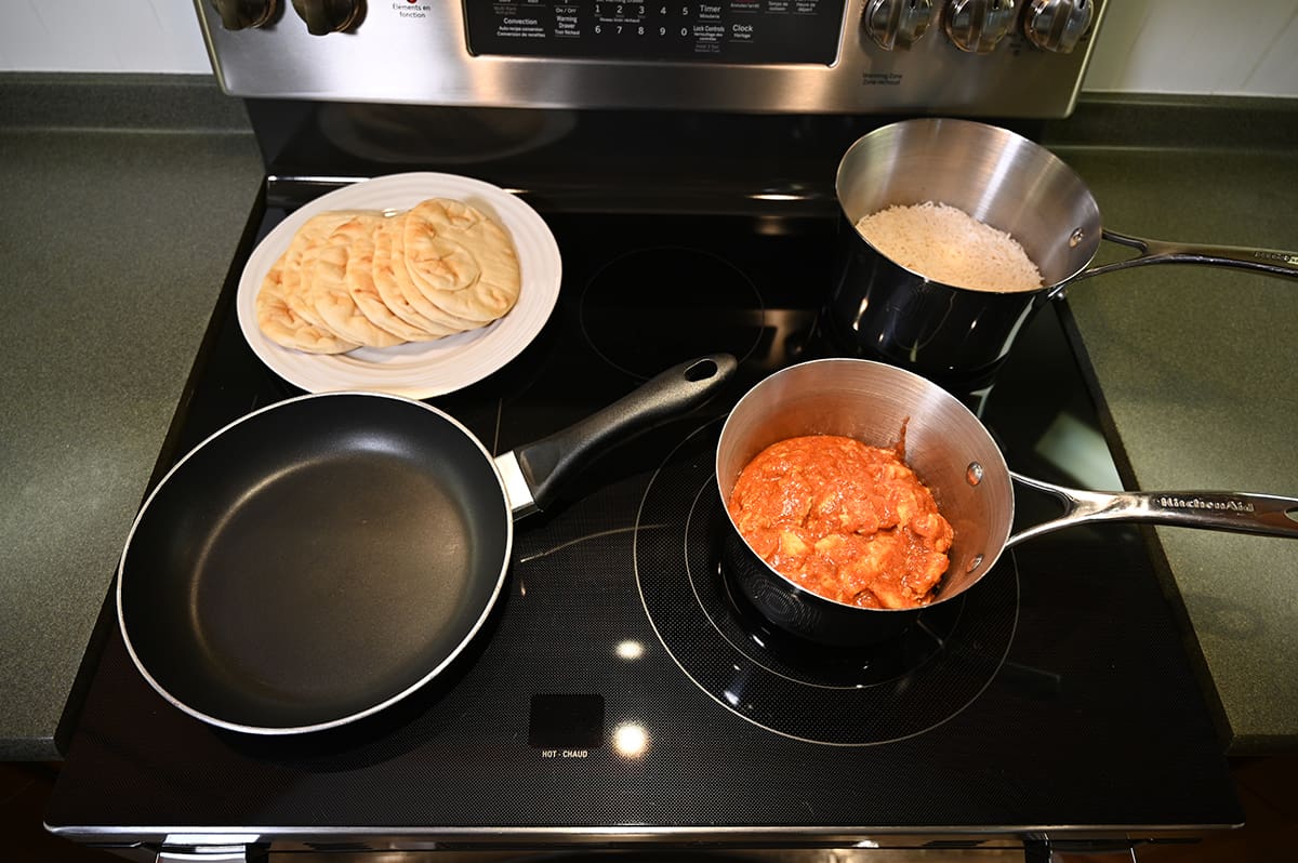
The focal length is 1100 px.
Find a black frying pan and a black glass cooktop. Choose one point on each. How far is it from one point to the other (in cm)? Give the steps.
Black frying pan: pixel (340, 552), depth ≈ 80.9 cm
Black glass cooktop: pixel (675, 638), depth ≈ 76.4 cm
Gap across the image ≈ 25.2 cm
Depth gap = 80.9 - 76.4 = 4.5 cm
Total distance = √(gap across the image² + depth gap²) = √(25.2² + 4.5²) = 25.6 cm
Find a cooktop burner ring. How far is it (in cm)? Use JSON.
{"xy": [792, 662], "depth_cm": 75.8}
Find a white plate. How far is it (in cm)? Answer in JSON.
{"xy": [428, 355], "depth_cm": 88.6}
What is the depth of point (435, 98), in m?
0.951
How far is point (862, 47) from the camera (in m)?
0.917
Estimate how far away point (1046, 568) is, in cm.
80.8
